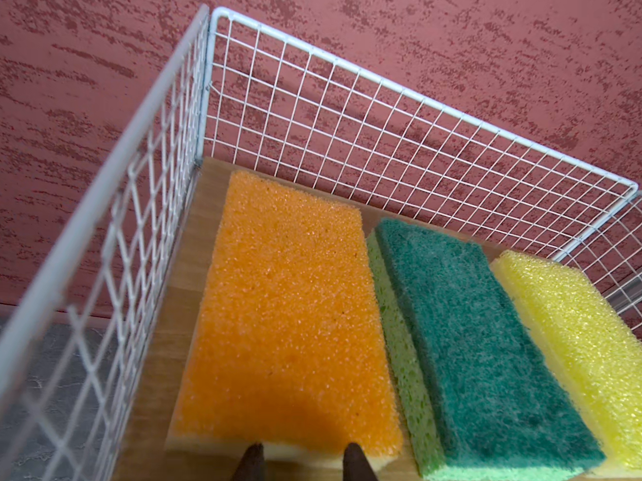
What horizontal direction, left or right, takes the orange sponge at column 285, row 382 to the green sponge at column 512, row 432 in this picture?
right
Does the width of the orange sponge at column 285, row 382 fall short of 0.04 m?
no
